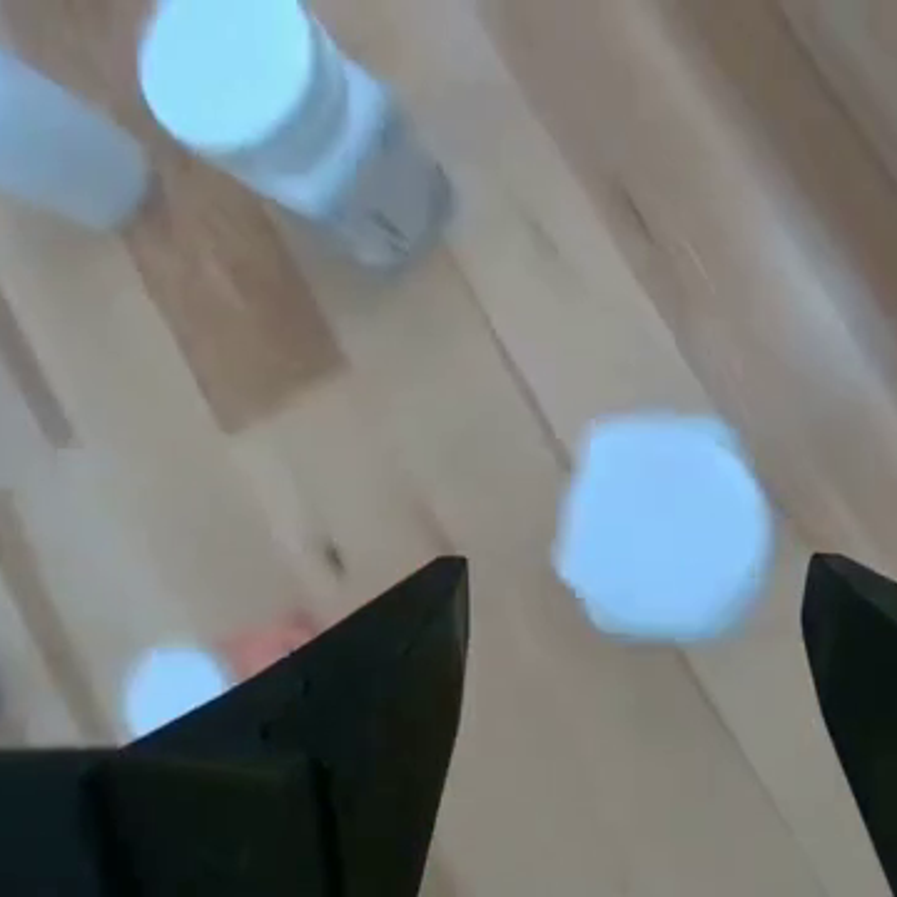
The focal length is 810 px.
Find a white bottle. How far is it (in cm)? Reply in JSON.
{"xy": [265, 100], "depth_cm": 16.6}
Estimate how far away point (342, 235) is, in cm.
21.4
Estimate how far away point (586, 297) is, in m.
0.241
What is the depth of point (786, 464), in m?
0.233
